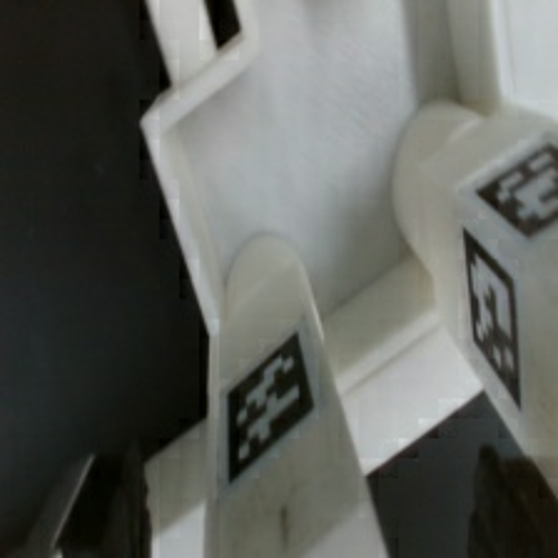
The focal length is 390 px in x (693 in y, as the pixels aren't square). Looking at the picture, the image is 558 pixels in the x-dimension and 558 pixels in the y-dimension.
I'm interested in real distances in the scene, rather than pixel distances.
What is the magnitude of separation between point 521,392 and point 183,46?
10.0cm

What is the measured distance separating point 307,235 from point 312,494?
0.08 m

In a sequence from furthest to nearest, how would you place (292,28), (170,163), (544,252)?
(292,28), (170,163), (544,252)

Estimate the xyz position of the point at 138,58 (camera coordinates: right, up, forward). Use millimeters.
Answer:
(-47, 39, 127)

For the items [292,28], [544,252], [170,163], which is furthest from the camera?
[292,28]

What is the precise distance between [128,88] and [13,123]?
0.121 ft

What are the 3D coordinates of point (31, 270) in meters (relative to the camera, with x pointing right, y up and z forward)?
(-0.087, 0.001, 0.137)

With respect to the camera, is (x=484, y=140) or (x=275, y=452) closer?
(x=275, y=452)

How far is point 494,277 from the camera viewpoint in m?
0.09

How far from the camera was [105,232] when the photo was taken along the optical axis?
0.14m

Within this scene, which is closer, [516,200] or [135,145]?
[516,200]

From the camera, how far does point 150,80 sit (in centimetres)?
12.9

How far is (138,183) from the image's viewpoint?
0.14m

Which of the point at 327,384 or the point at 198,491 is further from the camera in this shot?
the point at 198,491

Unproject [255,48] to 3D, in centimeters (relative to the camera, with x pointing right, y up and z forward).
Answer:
(-0.7, 3.4, 10.6)

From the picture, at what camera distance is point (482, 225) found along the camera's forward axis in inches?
3.64

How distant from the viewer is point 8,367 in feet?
0.47

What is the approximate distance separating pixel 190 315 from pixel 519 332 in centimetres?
10.6

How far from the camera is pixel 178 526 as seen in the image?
0.14 metres

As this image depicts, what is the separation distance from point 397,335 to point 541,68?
6.2 cm

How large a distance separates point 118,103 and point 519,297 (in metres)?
0.12

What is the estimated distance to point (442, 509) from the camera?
0.18 m

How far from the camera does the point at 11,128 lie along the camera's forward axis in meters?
0.13
